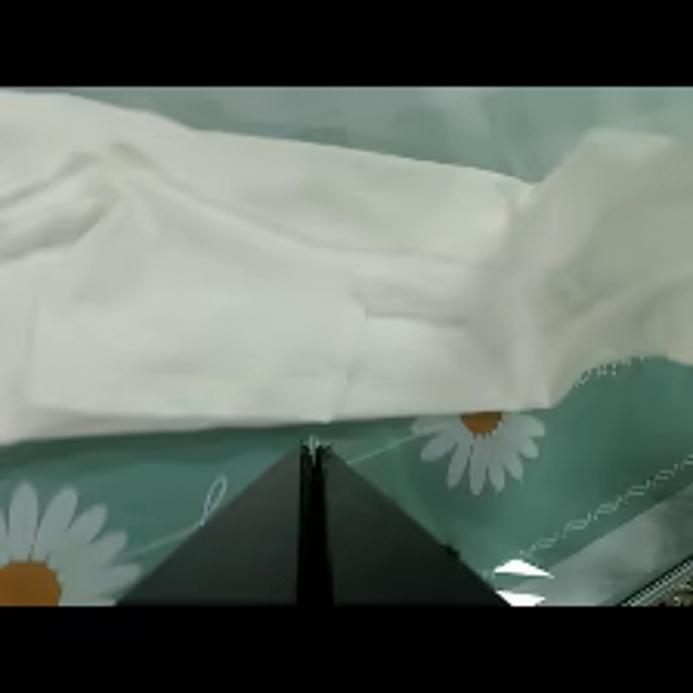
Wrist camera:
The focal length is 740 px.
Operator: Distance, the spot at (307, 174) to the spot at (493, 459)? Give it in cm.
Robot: 23.1 cm
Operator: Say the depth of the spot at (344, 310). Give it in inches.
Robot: 18.5 in
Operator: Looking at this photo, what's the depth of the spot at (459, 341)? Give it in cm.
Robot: 50.8 cm
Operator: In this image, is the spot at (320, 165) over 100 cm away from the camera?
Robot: No
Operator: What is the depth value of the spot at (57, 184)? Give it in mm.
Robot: 395 mm
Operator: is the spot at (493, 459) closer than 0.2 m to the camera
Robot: No
